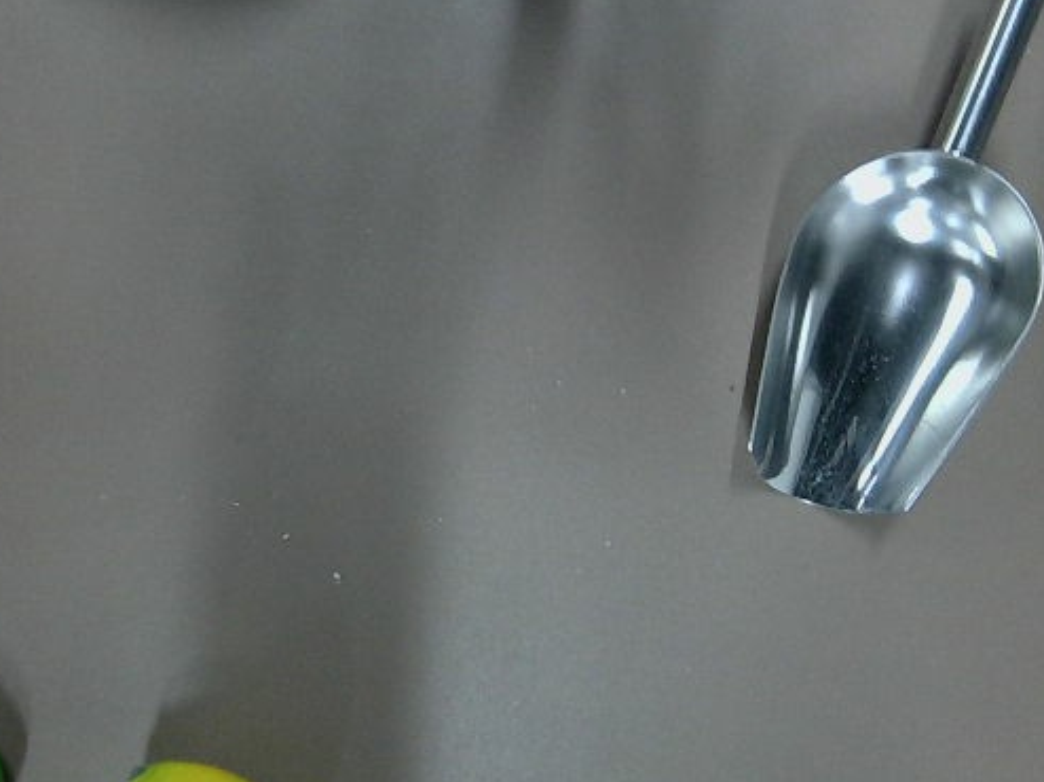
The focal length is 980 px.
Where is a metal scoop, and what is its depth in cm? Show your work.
Position in the image: (907, 299)
Edge pixels: (863, 167), (1043, 282)
Size in the image = √((1043 − 863)² + (282 − 167)²) = 214 px
Physical size ≈ 8.0 cm
Depth = focal length × physical size ÷ size in the image = 980 × 8.0 ÷ 214 = 36.6 cm
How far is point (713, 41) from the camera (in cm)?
41.2
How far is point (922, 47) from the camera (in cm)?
41.3
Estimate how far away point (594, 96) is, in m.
0.410
